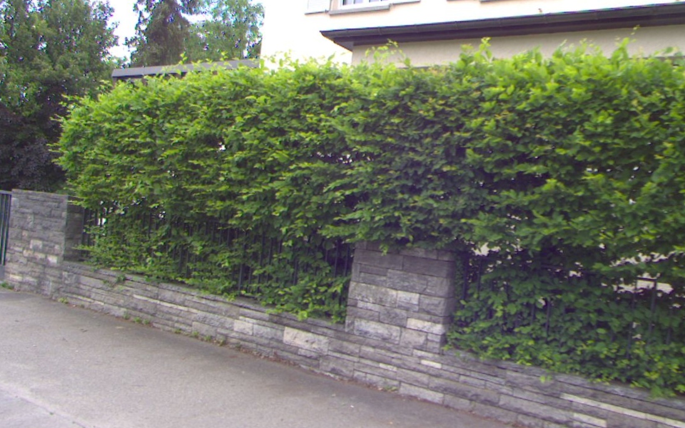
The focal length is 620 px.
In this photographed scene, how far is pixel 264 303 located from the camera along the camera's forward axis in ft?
21.2

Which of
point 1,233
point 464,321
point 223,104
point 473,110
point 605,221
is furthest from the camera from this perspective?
point 1,233

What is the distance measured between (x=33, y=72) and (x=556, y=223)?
20913 mm

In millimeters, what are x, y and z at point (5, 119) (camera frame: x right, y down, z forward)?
(-10304, -2775, 20532)

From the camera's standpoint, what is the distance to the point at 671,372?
4.21 m

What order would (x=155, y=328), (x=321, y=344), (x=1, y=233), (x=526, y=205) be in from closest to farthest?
(x=526, y=205)
(x=321, y=344)
(x=155, y=328)
(x=1, y=233)

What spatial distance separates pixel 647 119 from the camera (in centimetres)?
398

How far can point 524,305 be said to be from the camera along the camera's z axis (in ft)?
16.4

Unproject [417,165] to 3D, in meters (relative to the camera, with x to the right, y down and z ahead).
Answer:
(0.65, -0.40, 5.31)

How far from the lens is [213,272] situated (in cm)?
722

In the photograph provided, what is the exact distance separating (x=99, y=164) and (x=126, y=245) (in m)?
1.05

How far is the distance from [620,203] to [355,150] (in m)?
2.42

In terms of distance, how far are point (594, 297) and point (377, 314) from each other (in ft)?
6.33

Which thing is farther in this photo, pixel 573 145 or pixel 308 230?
pixel 308 230

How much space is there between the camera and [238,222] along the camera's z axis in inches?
260

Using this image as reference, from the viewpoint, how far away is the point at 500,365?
4859mm

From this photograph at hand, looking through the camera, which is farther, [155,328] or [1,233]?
[1,233]

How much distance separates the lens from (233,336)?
264 inches

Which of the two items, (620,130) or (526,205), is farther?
(526,205)

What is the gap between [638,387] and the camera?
428 centimetres

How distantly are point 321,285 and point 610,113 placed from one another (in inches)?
127

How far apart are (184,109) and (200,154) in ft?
1.91

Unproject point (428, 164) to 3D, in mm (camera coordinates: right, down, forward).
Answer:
(713, -395, 5087)
